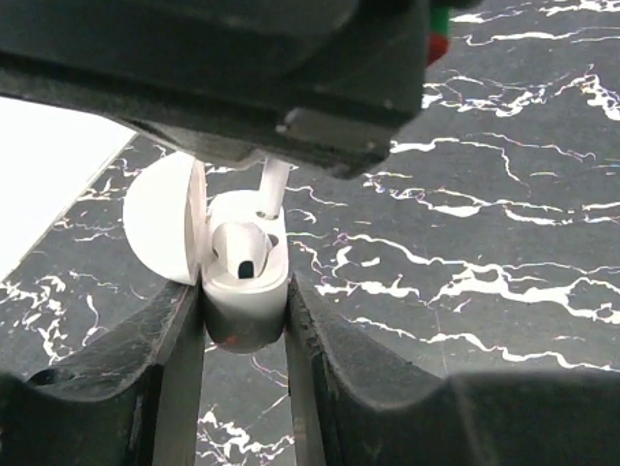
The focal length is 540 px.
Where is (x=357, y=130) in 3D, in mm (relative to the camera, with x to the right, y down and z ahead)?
(4, -8, 43)

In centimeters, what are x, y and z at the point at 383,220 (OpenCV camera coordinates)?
(4.8, -0.8, 36.3)

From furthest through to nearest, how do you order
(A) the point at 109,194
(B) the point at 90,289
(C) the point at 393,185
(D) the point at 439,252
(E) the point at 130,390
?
(A) the point at 109,194, (B) the point at 90,289, (C) the point at 393,185, (D) the point at 439,252, (E) the point at 130,390

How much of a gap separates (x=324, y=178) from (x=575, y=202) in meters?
0.17

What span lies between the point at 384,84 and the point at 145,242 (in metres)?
0.09

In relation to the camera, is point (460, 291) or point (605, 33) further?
point (605, 33)

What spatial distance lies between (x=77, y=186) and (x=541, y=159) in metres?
0.43

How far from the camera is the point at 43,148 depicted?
0.52m

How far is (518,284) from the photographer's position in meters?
0.30

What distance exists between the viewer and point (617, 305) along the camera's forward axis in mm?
276

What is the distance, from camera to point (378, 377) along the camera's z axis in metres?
0.08

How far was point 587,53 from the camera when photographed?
41.1 cm

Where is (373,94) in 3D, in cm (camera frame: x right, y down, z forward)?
(0.4, -1.0, 3.8)

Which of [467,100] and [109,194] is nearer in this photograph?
[467,100]

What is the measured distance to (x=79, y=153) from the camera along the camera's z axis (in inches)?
21.79

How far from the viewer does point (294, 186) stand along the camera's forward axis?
1.371 ft

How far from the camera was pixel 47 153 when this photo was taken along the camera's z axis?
1.714 ft

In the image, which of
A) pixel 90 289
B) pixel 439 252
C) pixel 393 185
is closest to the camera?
pixel 439 252

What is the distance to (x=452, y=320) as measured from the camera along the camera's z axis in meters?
0.30

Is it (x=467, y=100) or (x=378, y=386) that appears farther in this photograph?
(x=467, y=100)

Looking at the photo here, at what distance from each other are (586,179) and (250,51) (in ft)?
1.13

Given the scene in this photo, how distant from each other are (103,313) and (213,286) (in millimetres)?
308

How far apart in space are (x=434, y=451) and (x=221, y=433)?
278mm
